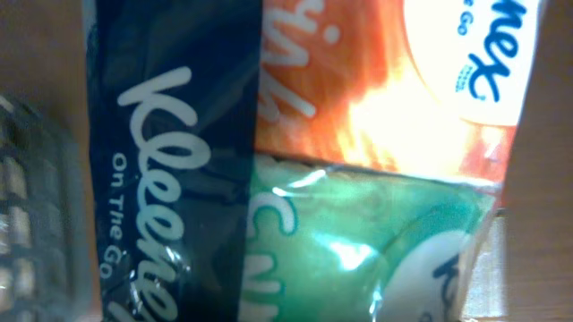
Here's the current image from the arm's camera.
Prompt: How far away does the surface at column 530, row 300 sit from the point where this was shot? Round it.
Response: Around 25 centimeters.

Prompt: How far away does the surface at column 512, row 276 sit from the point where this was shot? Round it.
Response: Around 25 centimeters.

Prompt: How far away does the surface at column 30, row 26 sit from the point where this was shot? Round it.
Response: Around 30 centimeters.

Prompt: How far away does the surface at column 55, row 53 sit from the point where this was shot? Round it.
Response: Around 29 centimeters.

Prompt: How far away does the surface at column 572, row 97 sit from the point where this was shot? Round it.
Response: Around 26 centimeters.

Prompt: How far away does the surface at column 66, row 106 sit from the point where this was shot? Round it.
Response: Around 29 centimeters.

